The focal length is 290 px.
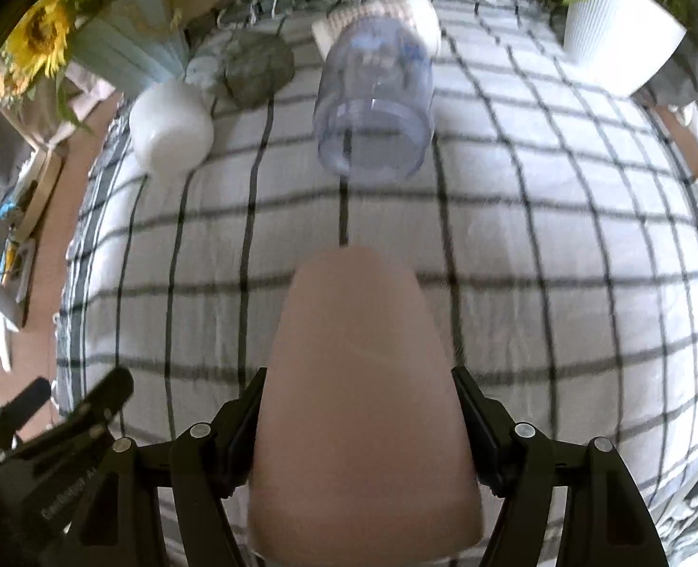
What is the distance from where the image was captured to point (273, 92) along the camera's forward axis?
0.690 ft

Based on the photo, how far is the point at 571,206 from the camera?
15.4cm

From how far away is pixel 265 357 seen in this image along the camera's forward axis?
0.512 ft

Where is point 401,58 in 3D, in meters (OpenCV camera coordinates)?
(0.026, -0.120, 0.121)

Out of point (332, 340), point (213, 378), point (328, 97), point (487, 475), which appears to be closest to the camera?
point (487, 475)

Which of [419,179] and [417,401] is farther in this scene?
[419,179]

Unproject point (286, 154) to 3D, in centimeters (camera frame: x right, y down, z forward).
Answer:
(-4.5, -9.1, 19.0)

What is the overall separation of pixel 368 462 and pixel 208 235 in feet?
0.57

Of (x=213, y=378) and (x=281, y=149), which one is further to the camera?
(x=281, y=149)

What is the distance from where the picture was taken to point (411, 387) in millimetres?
82

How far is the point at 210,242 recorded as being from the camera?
0.18 metres

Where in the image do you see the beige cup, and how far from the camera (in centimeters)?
[358,397], 7.7 centimeters

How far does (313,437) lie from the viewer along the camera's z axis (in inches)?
2.73

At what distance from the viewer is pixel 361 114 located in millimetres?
123

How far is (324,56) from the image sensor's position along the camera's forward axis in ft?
0.61

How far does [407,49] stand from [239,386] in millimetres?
215

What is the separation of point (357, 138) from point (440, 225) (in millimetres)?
68

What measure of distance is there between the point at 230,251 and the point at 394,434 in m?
0.15
